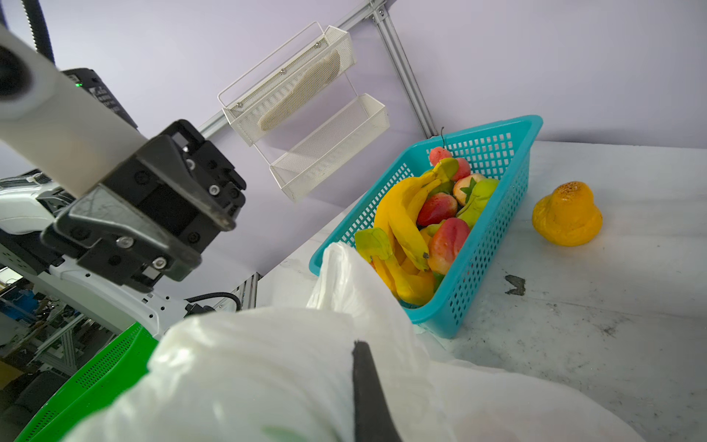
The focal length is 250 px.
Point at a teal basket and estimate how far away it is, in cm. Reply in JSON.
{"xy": [494, 146], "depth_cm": 42.3}
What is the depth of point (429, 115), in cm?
79.7
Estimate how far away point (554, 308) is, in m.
0.27
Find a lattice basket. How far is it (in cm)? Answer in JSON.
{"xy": [276, 98], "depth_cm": 56.0}
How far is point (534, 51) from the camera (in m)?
0.42
